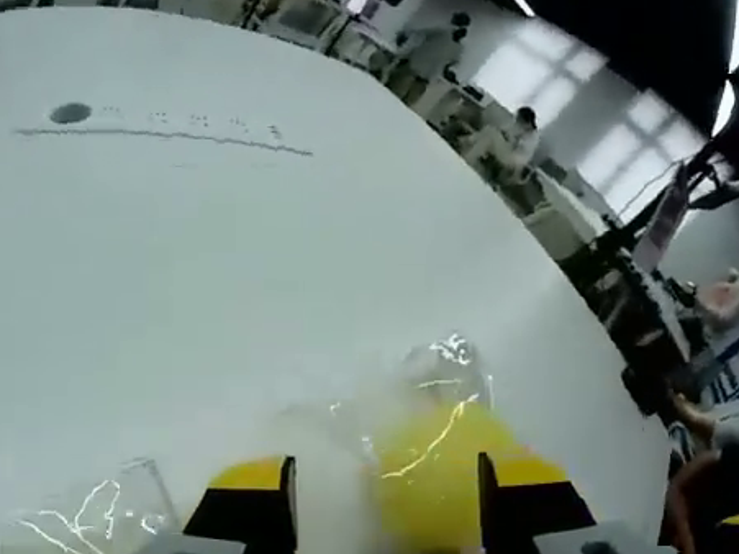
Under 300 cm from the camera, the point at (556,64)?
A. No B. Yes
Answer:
A
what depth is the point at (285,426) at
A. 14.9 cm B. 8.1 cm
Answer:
A
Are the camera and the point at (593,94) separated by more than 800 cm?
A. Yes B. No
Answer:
B
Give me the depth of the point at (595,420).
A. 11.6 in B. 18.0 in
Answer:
A
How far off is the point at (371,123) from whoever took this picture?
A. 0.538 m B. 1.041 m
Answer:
A
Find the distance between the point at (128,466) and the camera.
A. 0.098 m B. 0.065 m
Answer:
A
